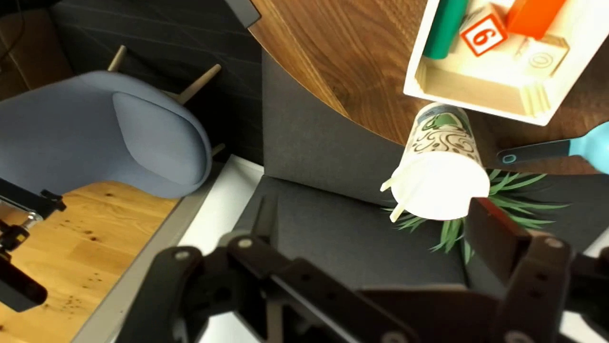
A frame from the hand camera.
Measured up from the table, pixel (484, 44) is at 3.1 centimeters.
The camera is 37.1 centimeters above the table.
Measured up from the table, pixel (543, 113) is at 5.7 centimeters.
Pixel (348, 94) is 0.0 centimeters above the table.
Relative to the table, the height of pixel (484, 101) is 4.8 centimeters.
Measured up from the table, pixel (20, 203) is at 17.7 centimeters.
